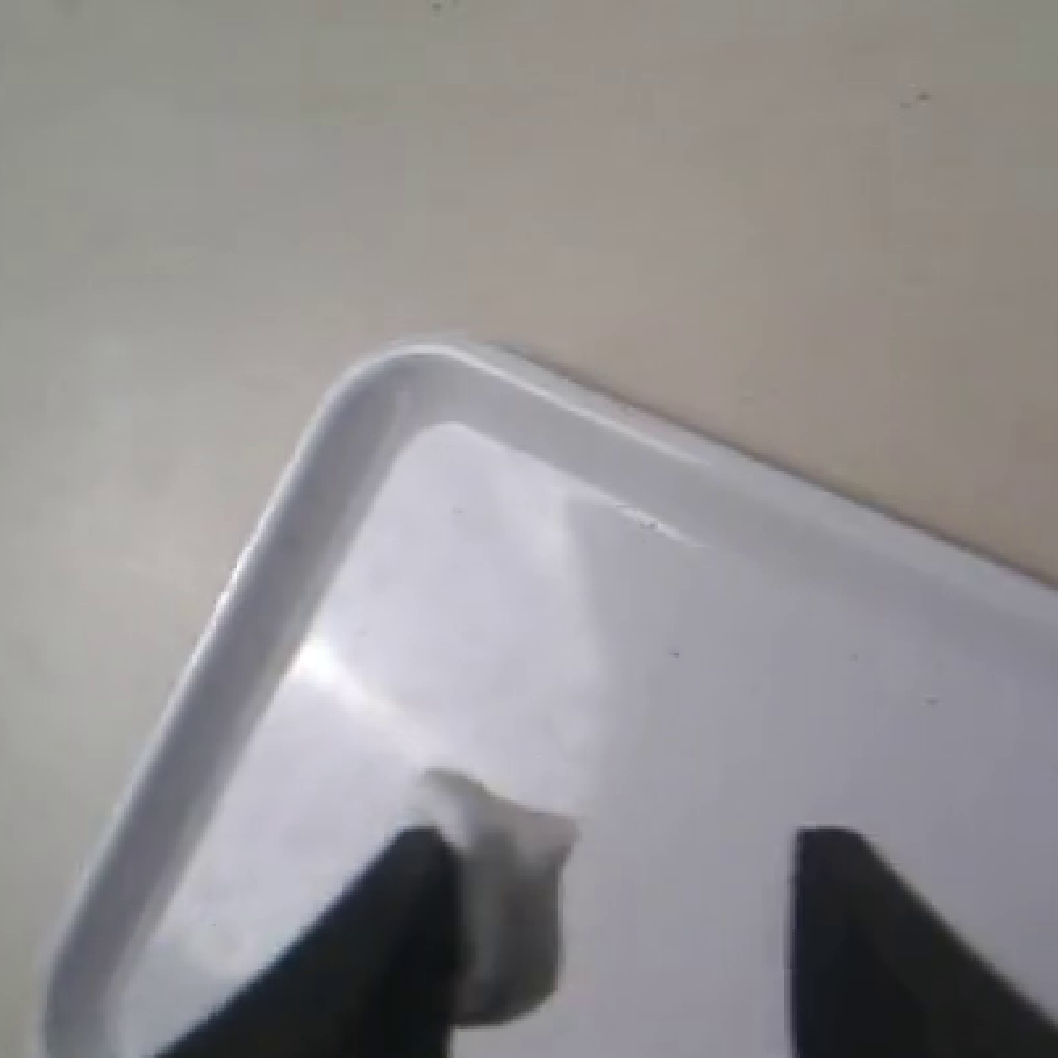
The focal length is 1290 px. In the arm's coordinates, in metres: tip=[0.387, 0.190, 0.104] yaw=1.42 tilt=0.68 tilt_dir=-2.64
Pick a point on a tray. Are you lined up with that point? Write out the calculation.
Tray: at (980, 793)
Going straight down, the gripper lands at: (915, 868)
Offset right in the picture ~ 0.011 m
Offset up in the picture ~ 0.013 m
Picture right, in the arm's axes = (cos(yaw), sin(yaw)) = (cos(1.42), sin(1.42)) = (0.150, 0.989)
Picture up, in the arm's axes = (-sin(yaw), cos(yaw)) = (-0.989, 0.150)
Move = offset right * picture right + offset up * picture up = 0.011 * (0.150, 0.989) + 0.013 * (-0.989, 0.150) = (-0.011, 0.013) m
Target = tip + move = (0.387, 0.190) + (-0.011, 0.013) = (0.376, 0.203) m
Distance to move = sqrt((-0.011)**2 + 0.013**2) = 0.017 m
Lined up (within 0.02 m)? 0.017 < 0.02, so yes
